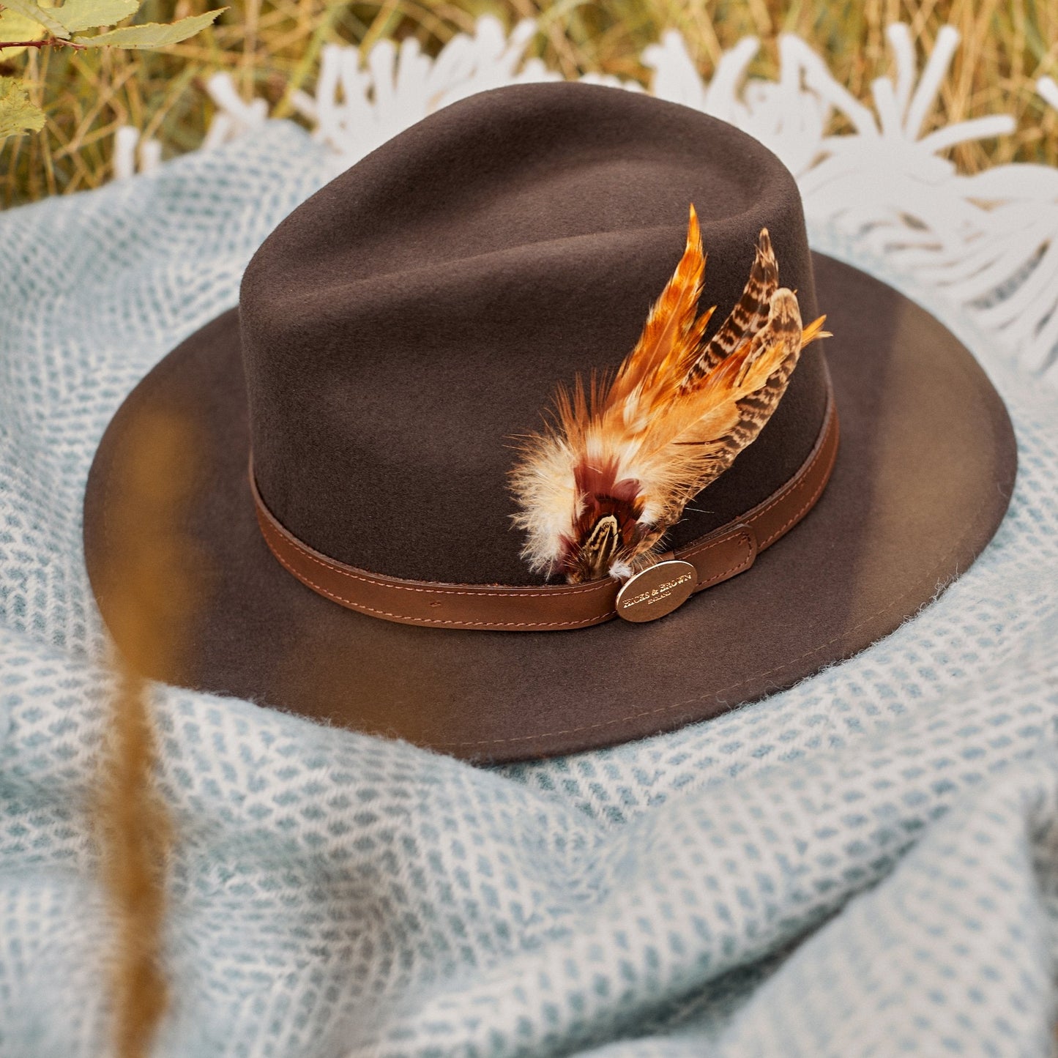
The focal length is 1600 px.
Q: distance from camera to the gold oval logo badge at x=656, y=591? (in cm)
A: 59.5
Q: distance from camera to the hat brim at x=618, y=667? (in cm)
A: 59.5
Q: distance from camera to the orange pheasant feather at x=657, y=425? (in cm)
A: 56.6
